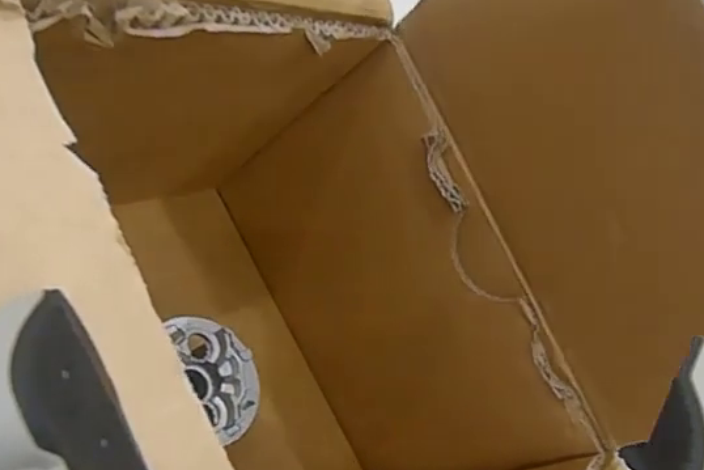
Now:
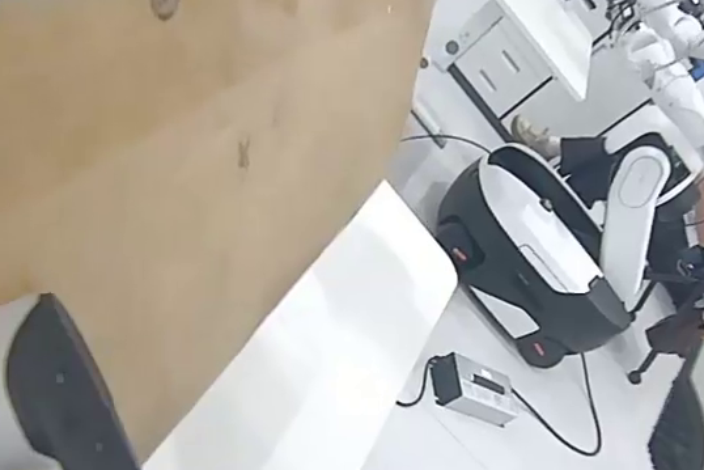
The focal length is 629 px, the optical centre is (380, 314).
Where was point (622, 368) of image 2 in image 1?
out of view
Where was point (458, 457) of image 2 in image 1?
out of view
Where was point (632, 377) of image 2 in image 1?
out of view
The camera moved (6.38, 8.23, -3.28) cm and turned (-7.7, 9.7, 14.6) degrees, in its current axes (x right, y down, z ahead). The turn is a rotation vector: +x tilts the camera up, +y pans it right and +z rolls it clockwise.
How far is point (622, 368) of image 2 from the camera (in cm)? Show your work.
In image 1: out of view, so can't triangulate
Depth by eye ≈ 266.7 cm
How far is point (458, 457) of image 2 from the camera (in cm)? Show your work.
In image 1: out of view, so can't triangulate
Depth by eye ≈ 162.0 cm
